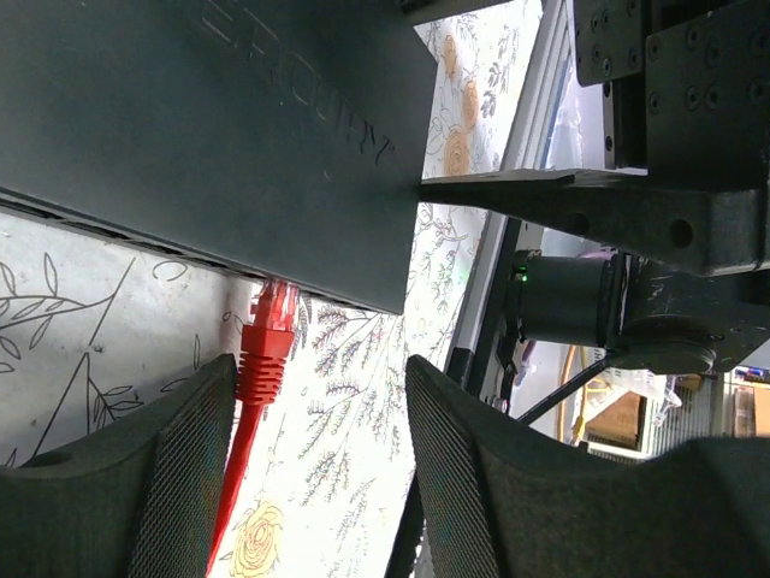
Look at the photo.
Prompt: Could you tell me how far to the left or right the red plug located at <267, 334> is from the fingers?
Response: Estimate: 15 millimetres left.

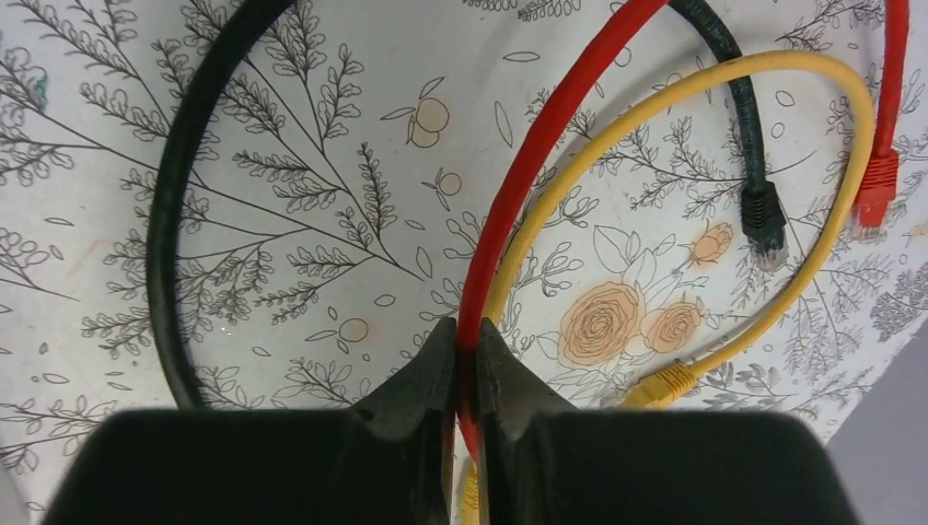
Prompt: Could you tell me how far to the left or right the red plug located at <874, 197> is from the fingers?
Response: Estimate: 178 millimetres right.

